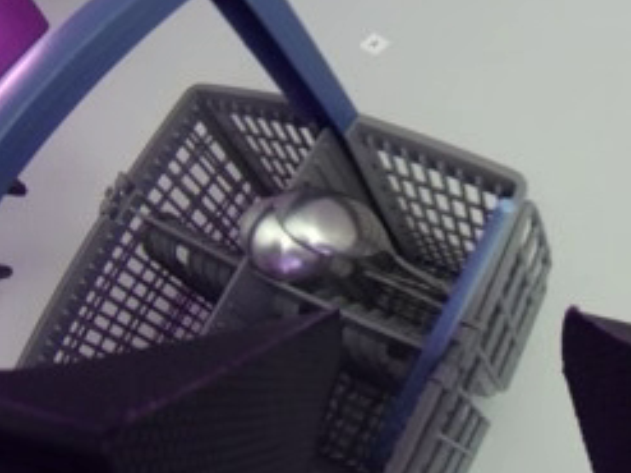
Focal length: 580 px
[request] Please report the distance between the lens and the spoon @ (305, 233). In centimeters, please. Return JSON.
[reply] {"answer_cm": 19.3}
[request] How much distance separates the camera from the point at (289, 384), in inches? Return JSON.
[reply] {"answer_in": 3.9}
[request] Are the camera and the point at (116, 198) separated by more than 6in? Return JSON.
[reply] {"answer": true}
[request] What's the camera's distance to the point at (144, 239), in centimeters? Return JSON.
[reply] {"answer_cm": 23.6}
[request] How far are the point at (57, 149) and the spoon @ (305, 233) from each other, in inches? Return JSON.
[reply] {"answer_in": 13.9}
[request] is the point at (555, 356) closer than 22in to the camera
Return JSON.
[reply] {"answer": true}
